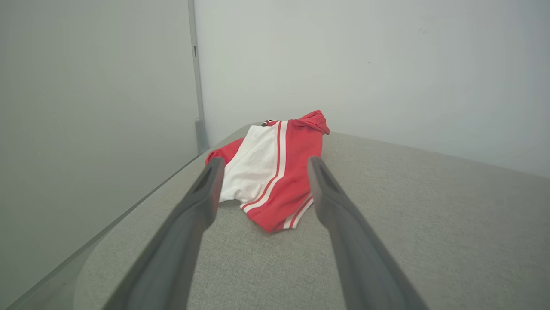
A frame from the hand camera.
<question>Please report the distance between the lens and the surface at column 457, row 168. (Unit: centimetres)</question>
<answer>Approximately 38.8 cm</answer>
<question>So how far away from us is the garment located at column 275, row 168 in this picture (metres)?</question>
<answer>Approximately 0.310 m</answer>
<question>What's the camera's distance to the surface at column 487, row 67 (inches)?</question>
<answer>Approximately 19.7 in</answer>
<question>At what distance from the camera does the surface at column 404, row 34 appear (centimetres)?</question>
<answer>Approximately 54.1 cm</answer>
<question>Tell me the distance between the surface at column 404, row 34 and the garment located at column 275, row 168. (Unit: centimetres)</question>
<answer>Approximately 52.5 cm</answer>
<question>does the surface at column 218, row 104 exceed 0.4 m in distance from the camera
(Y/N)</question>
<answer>Y</answer>
